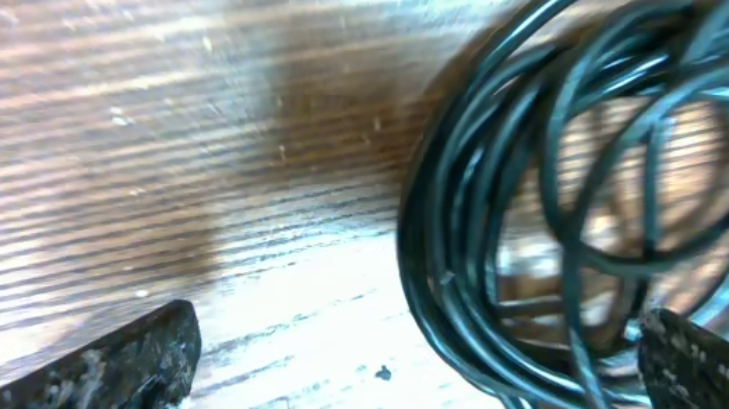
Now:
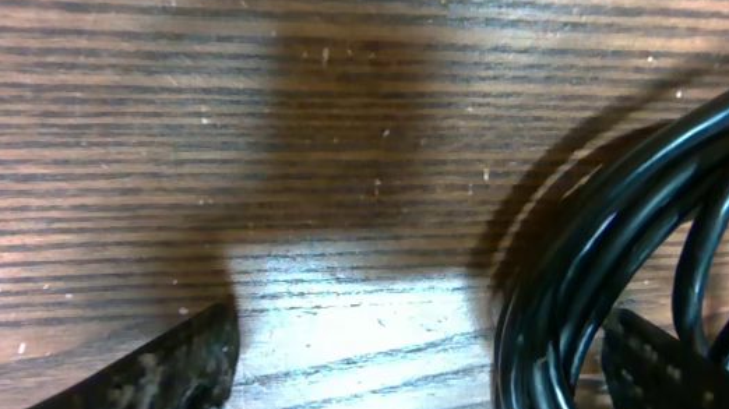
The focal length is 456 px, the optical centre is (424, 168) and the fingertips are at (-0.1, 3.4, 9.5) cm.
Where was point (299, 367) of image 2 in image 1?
[258, 330]
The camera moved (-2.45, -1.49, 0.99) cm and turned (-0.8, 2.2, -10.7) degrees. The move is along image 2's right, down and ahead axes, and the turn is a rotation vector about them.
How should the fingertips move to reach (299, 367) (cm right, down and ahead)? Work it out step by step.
Same point in image 1: (258, 330)
Lens distortion: small
Without the rotation = (258, 330) rotated by (0.8, -2.2, 10.7) degrees = (212, 290)
Disparity in x = 212 - 299 = -87 px
Pixels from centre = 212 - 424 = -212 px
Depth = (focal length * move right - pixels from centre * move ahead) / disparity = (456 * (-2.45) - (-212) * 0.99) / (-87) = (-1117.2 - (-209.88)) / (-87) = -907.32 / (-87) = 10.4 cm
Right of the camera = (x - centre x) * depth / focal length = (299 - 424) * 10.4 / 456 = -2.9 cm
Down from the camera = (y - centre y) * depth / focal length = (367 - 168) * 10.4 / 456 = 4.5 cm
Offset = (right, down, depth) - fingertips = (-2.9, 4.5, 10.4) - (-0.1, 3.4, 9.5) = (-2.8, 1.1, 0.9) cm
Between the fingers? maybe
